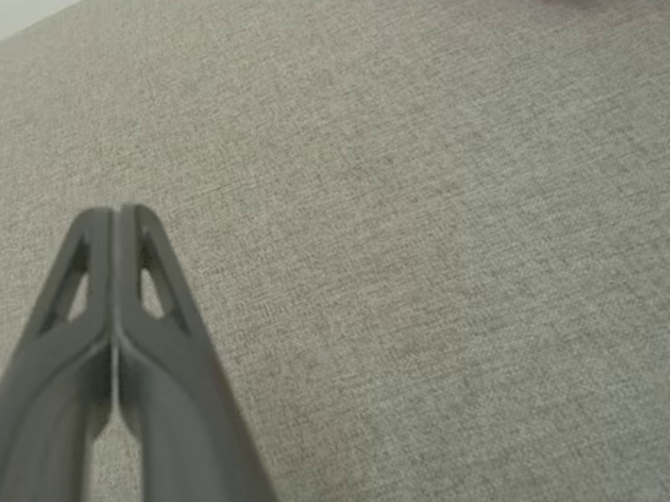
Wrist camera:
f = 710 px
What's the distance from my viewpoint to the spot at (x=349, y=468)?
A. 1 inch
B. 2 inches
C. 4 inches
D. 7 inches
D
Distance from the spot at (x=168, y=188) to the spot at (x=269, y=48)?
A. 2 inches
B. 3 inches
B
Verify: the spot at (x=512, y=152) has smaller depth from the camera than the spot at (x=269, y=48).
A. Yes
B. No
A
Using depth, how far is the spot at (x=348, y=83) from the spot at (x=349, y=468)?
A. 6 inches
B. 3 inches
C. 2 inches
A
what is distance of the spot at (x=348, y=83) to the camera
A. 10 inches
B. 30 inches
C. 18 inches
A
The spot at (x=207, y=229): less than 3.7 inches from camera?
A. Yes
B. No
B
